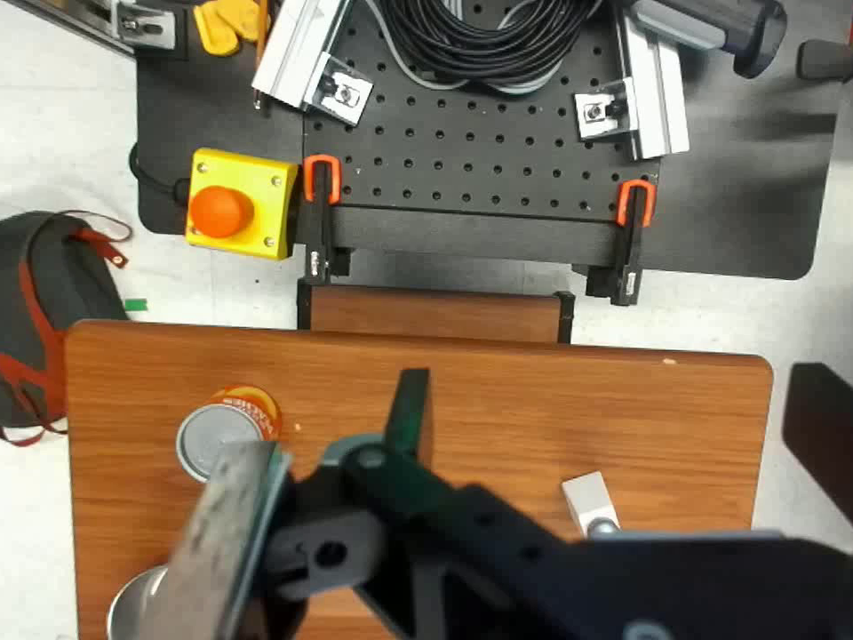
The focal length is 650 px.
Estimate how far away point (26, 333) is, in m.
1.16
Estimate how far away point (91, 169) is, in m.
1.20
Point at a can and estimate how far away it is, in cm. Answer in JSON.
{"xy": [240, 416], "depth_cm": 49.3}
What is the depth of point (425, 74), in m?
0.53
